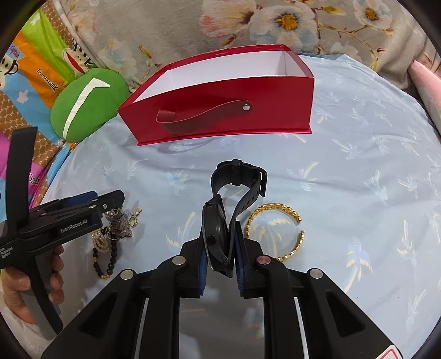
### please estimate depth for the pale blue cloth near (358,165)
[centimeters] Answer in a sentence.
Relative to the camera, the pale blue cloth near (358,165) sits at a depth of 17.6 centimeters.

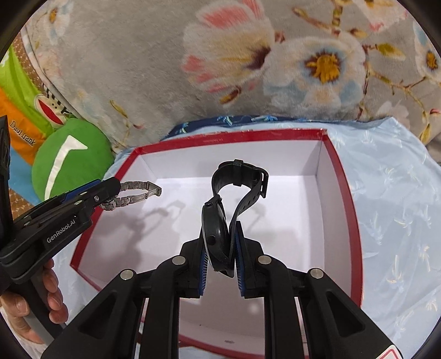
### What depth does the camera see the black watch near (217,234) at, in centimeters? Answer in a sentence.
The distance from the camera to the black watch near (217,234) is 9.3 centimeters.

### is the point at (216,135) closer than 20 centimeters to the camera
No

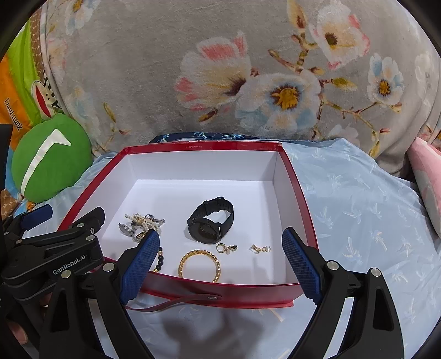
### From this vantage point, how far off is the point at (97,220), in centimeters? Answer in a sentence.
The camera sees the point at (97,220) at a depth of 12.2 centimeters.

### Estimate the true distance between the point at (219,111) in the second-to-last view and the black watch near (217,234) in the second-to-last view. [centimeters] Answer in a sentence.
Measured point to point, the point at (219,111) in the second-to-last view and the black watch near (217,234) in the second-to-last view are 32.1 centimeters apart.

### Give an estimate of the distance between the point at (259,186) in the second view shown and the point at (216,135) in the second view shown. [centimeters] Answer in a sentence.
Measured in 3D, the distance from the point at (259,186) in the second view shown to the point at (216,135) in the second view shown is 13.4 centimeters.

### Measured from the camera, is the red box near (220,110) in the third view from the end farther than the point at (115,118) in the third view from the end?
No

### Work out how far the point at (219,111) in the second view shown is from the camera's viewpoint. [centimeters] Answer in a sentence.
The point at (219,111) in the second view shown appears at a camera distance of 35.2 centimeters.

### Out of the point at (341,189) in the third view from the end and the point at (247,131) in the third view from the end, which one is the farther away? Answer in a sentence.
Comparing the point at (247,131) in the third view from the end and the point at (341,189) in the third view from the end, the more distant object is the point at (247,131) in the third view from the end.

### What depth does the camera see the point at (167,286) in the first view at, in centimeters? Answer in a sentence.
The distance between the lens and the point at (167,286) in the first view is 6.1 centimeters.

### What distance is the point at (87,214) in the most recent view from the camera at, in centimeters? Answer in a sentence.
The distance from the camera to the point at (87,214) in the most recent view comes out to 11.9 centimeters.

